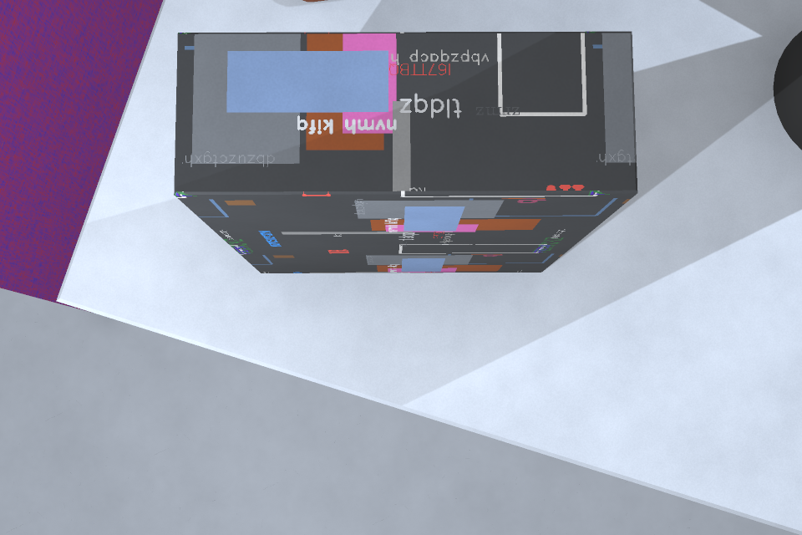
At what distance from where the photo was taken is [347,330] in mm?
528

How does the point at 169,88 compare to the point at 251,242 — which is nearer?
the point at 251,242

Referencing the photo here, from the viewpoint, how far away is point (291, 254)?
45.9cm

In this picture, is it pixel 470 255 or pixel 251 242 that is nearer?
pixel 251 242

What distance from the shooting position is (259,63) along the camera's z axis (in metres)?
0.33

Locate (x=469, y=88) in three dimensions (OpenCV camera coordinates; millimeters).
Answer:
(22, -58, 325)

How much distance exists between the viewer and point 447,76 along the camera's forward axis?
0.33 metres

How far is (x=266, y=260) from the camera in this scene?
18.85 inches

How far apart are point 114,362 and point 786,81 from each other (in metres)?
1.07

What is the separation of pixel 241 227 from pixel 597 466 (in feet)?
0.80

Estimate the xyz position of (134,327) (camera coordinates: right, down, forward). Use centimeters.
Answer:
(-36.8, 8.3, 139.0)

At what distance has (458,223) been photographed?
1.239 feet

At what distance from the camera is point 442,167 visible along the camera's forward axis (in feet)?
1.06

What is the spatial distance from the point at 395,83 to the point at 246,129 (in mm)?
50

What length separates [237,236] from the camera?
407 millimetres

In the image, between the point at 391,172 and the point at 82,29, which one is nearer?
the point at 391,172

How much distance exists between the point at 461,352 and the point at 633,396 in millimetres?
93
